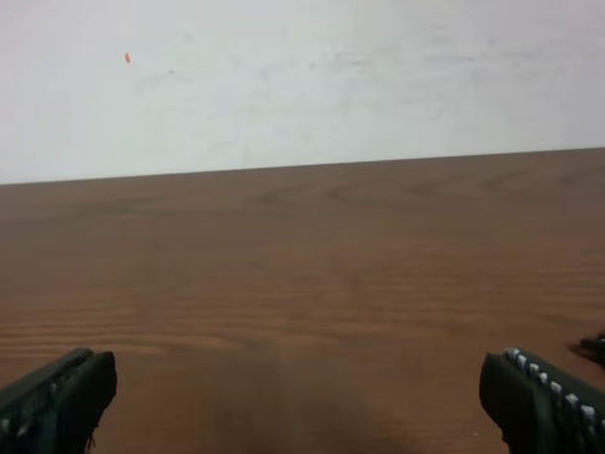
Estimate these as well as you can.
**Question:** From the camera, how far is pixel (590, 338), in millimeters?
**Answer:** 311 millimeters

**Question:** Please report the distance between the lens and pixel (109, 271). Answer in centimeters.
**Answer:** 41.4 centimeters

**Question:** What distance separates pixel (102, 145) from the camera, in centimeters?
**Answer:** 58.8 centimeters

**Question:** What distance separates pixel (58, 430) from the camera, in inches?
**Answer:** 3.0 inches

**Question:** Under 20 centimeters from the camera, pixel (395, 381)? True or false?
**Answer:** False

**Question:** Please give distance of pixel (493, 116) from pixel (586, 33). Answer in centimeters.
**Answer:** 14.8 centimeters

